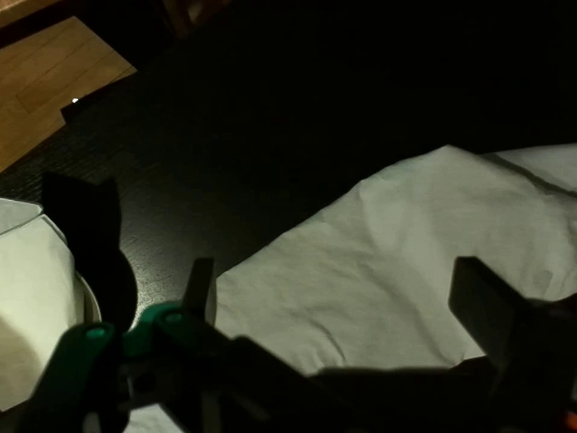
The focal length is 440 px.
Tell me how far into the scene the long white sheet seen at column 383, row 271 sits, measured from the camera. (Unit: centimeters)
About 51.8 cm from the camera.
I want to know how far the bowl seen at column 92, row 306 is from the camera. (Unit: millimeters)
It's 469 mm away.
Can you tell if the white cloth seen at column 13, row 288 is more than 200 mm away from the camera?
yes
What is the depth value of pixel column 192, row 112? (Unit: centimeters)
Roughly 50.5 cm from the viewpoint.
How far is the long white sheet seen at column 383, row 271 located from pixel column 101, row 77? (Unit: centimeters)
Roughly 113.2 cm in a straight line.
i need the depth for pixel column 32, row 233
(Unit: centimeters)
It's 40.8 cm away.
